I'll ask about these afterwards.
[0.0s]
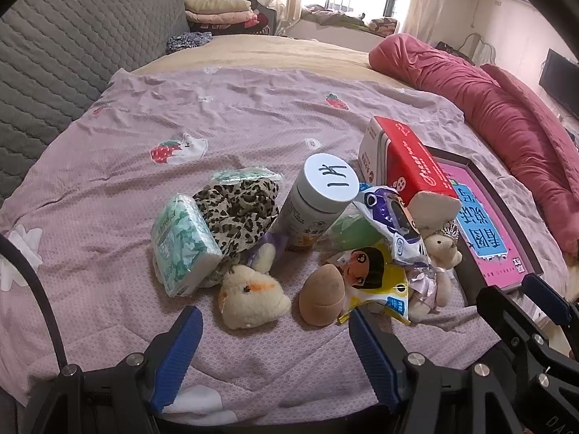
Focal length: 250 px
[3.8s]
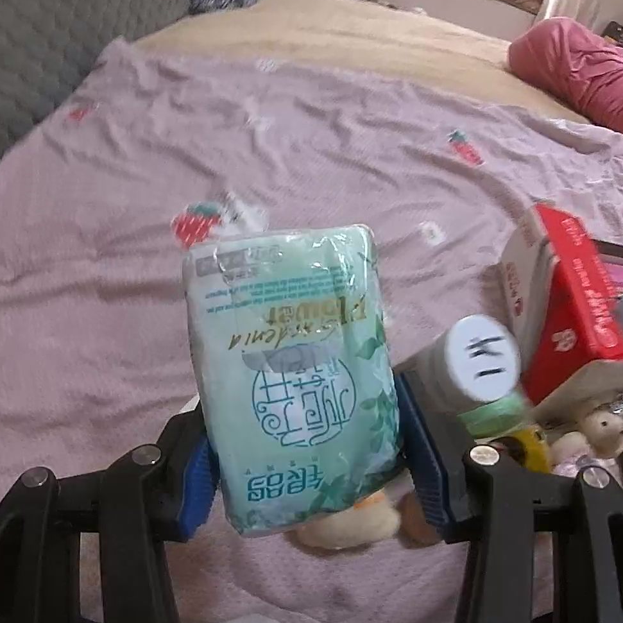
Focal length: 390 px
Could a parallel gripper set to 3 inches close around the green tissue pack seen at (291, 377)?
yes
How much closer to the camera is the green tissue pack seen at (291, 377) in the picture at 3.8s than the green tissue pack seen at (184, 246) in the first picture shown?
3.3 inches
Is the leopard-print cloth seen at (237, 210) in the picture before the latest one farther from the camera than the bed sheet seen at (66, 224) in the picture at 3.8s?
no
